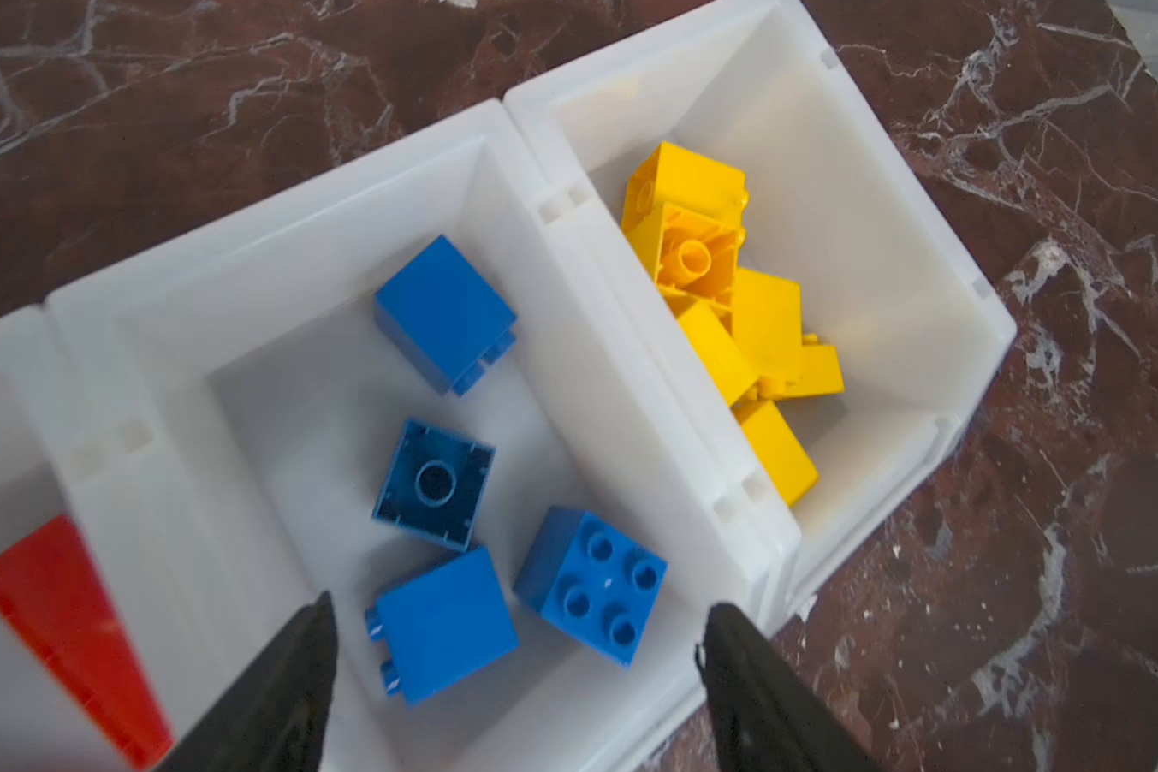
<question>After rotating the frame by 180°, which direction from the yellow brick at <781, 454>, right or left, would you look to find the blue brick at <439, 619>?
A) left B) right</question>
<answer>B</answer>
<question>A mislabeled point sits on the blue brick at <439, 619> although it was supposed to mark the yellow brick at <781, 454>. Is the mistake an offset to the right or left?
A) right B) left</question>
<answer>B</answer>
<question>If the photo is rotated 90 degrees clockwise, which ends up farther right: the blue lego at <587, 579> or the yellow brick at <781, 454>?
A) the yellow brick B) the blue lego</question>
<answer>A</answer>
